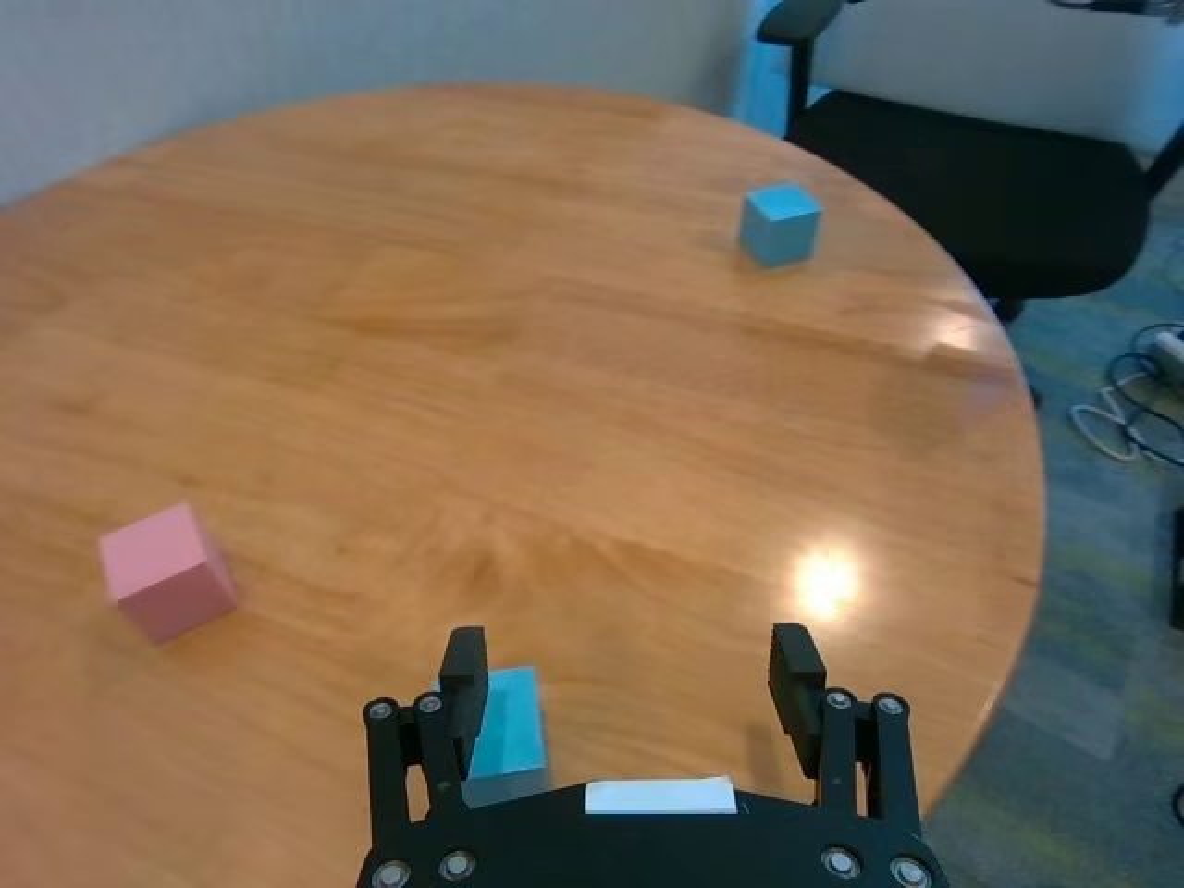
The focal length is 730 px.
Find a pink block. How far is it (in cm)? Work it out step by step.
Position in the image: (167, 572)
Opposite edges: (142, 521), (188, 628)
Apparent size = √((188 − 142)² + (628 − 521)²) = 116 px
True size ≈ 4.1 cm
Distance = focal length × true size ÷ apparent size = 730 × 4.1 ÷ 116 = 25.8 cm
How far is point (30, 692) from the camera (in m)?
0.242
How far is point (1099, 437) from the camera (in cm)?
131.6
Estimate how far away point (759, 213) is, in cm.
38.2
